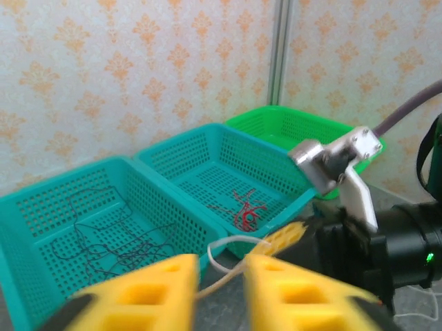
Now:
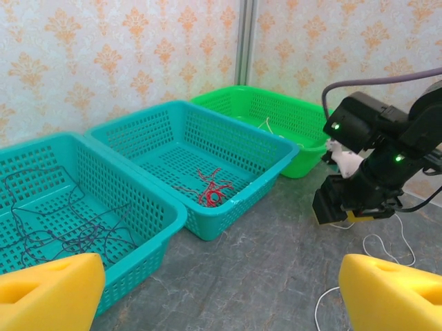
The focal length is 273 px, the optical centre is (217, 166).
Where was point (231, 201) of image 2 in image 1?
[266, 226]
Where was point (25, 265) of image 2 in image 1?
[88, 274]
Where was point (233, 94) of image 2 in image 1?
[265, 114]
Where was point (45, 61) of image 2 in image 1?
[103, 95]
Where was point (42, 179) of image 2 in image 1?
[97, 197]
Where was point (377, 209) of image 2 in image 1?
moved
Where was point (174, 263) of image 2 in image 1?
[213, 280]
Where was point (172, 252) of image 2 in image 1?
[211, 269]
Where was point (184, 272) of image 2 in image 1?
[223, 288]
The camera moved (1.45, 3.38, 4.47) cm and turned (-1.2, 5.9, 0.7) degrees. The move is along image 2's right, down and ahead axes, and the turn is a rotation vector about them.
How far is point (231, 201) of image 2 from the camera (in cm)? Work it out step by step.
Same point in image 1: (266, 226)
Lens distortion: small
Without the rotation = (266, 226) rotated by (1.2, -5.9, -0.7) degrees = (238, 219)
Disparity in y = 219 - 201 = 18 px
Pixels from centre = 219 - 166 = 53 px
Depth = (focal length · move down - pixels from centre · move ahead) / disparity = (273 · 3.38 - 53 · 4.47) / 18 = (922.74 - 236.91) / 18 = 685.83 / 18 = 38.1 cm
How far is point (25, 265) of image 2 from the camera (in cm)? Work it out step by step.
Same point in image 1: (88, 274)
Lens distortion: small
Without the rotation = (88, 274) rotated by (1.2, -5.9, -0.7) degrees = (54, 275)
Disparity in x = 54 - 25 = 29 px
Pixels from centre = 54 - 217 = -163 px
Depth = (focal length · move right - pixels from centre · move ahead) / disparity = (273 · 1.45 - (-163) · 4.47) / 29 = (395.85 - (-728.61)) / 29 = 1124.46 / 29 = 38.8 cm
